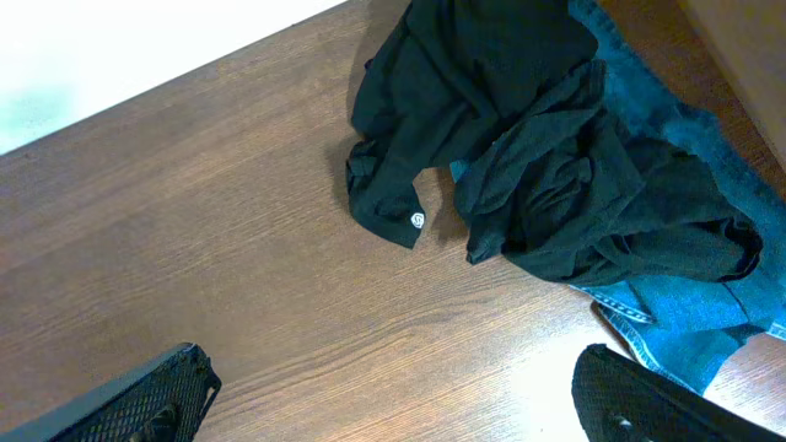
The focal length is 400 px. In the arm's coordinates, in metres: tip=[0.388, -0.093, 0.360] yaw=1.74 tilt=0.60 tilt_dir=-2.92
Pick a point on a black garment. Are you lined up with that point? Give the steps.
Black garment: pixel (602, 209)
Spot straight below the gripper: (404, 304)
Gap right in the image ≈ 0.180 m
Gap up in the image ≈ 0.089 m
Image right, in the arm's axes = (cos(yaw), sin(yaw)) = (cos(1.74), sin(1.74)) = (-0.168, 0.986)
Image up, in the arm's axes = (-sin(yaw), cos(yaw)) = (-0.986, -0.168)
Move = gap right * image right + gap up * image up = 0.180 * (-0.168, 0.986) + 0.089 * (-0.986, -0.168) = (-0.118, 0.163) m
Target = tip + move = (0.388, -0.093) + (-0.118, 0.163) = (0.270, 0.070) m
Length of the move = sqrt((-0.118)^2 + 0.163^2) = 0.201 m
Lined up (within 0.02 m)? 0.201 >= 0.02, so no
